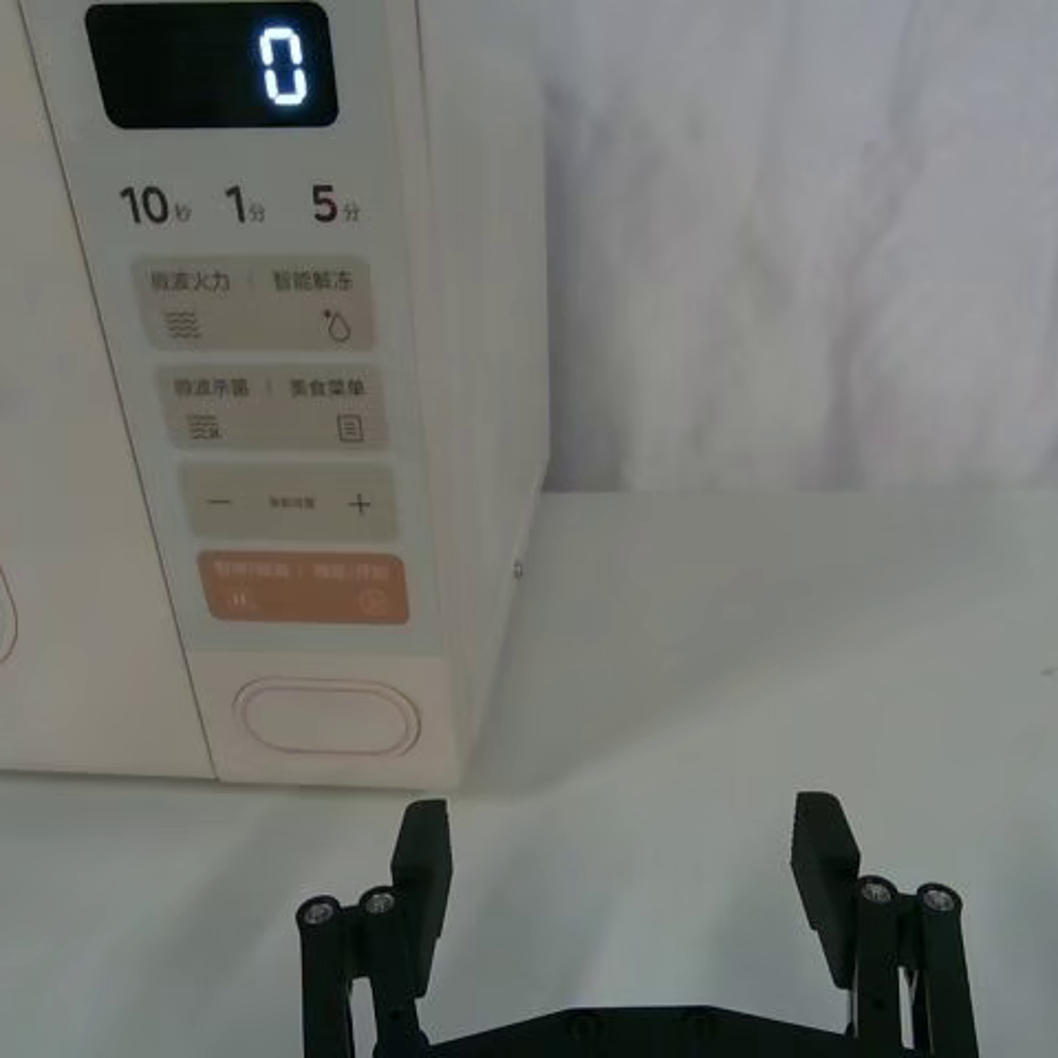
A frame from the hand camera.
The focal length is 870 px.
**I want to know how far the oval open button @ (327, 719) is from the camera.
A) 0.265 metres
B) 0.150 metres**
A

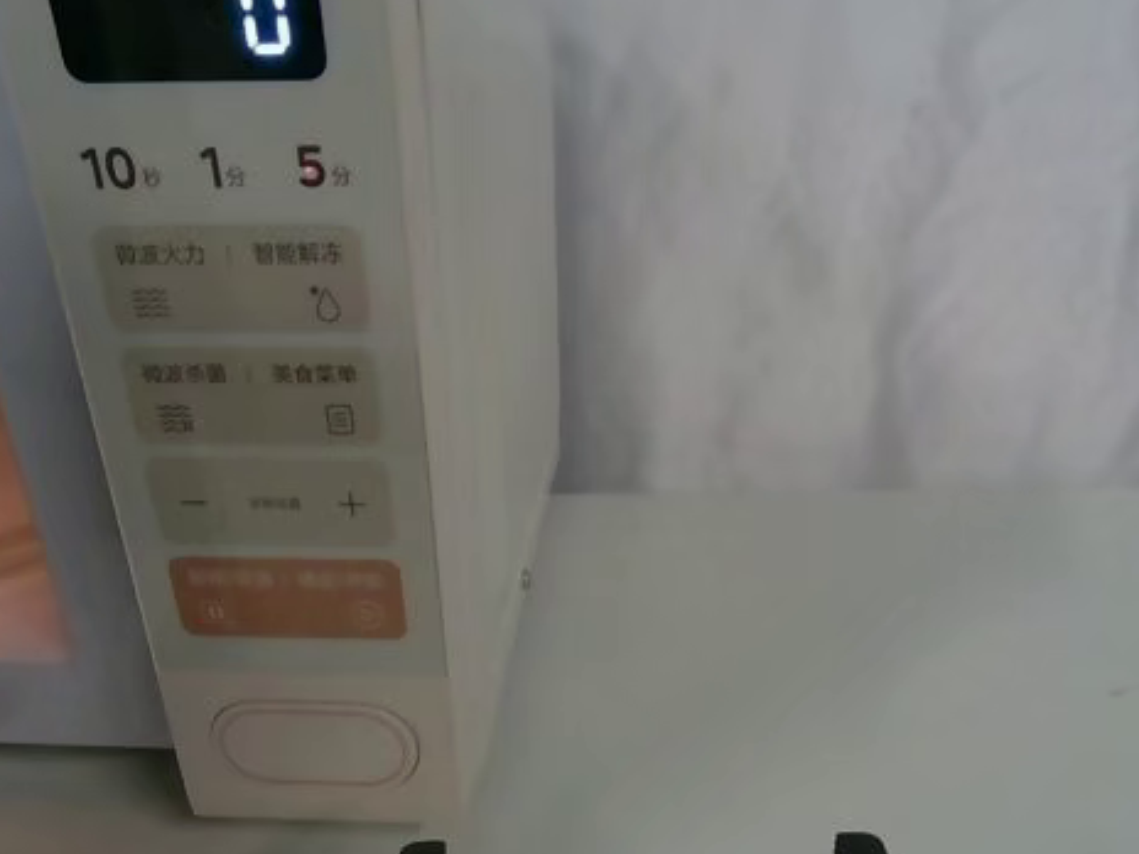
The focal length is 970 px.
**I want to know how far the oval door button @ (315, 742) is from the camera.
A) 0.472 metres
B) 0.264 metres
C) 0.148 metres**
B

